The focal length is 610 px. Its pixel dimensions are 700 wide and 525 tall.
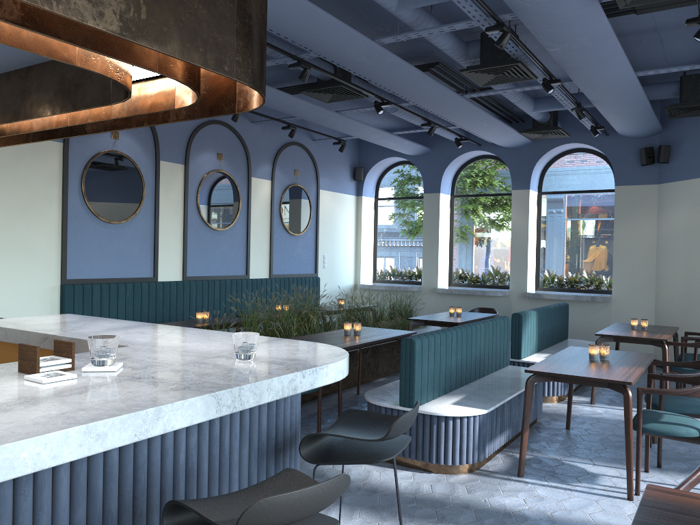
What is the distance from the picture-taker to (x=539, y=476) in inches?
169

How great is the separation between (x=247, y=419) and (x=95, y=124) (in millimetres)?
2116

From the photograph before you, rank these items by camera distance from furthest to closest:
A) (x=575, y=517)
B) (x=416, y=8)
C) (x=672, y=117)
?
(x=672, y=117)
(x=416, y=8)
(x=575, y=517)

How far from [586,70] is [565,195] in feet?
14.8

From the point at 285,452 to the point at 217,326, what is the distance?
11.6 ft

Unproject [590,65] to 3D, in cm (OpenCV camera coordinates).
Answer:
(228, -187, 573)

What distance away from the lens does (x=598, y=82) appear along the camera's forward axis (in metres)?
6.28

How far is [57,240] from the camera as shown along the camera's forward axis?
21.4 feet

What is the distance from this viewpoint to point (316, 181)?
10538 millimetres

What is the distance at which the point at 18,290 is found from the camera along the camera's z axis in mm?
6176

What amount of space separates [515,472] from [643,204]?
20.2ft

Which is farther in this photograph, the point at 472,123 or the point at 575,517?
the point at 472,123

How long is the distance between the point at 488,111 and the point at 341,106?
7.75ft

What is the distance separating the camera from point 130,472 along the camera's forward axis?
1.87 metres

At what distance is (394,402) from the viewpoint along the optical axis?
449 centimetres

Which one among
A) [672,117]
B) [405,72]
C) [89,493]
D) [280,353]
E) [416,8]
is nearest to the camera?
[89,493]

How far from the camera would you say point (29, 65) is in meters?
3.13

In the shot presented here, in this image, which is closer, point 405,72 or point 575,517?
point 575,517

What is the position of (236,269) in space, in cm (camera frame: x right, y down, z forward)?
(-167, 11, 889)

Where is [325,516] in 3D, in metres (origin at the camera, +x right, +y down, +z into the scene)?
(-0.07, 0.73, 1.73)

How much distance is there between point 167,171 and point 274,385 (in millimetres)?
6243

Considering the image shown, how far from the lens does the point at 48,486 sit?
1646 mm

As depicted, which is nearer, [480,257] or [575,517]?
[575,517]
